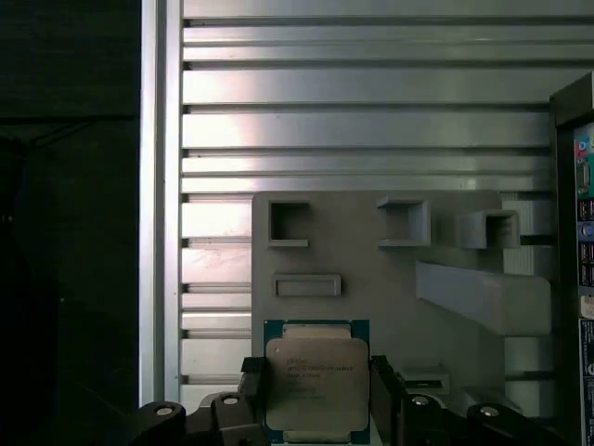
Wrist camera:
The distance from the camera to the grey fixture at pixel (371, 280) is 12.5 inches.
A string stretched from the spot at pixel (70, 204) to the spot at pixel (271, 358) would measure 50.1 inches.
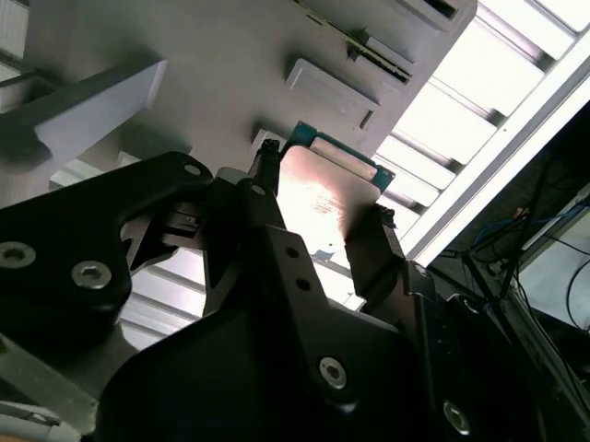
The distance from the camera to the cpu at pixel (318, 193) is 5.7 inches.
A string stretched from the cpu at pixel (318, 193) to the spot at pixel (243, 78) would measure 4.5 inches.
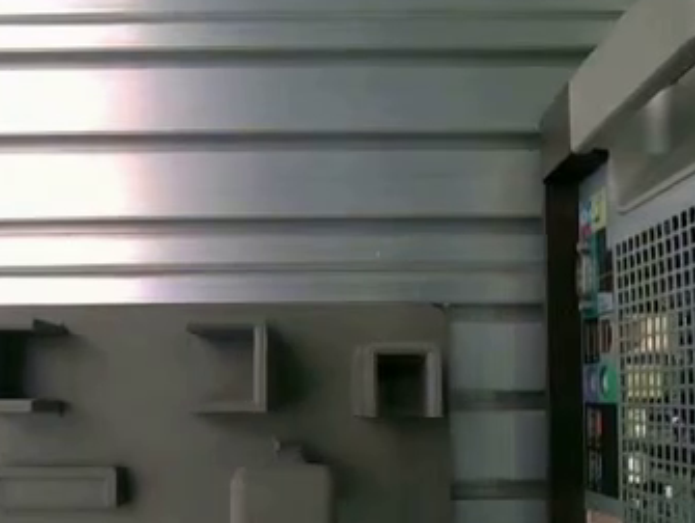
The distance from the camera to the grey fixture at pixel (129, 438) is 13.9 inches.
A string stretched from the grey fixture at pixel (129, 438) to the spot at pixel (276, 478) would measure 6.1 inches.
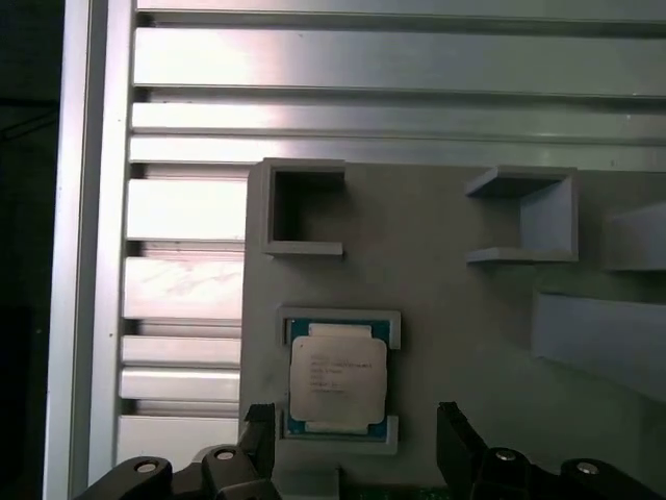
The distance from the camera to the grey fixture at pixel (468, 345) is 7.9 inches.
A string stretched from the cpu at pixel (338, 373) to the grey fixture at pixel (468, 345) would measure 2.6 inches.
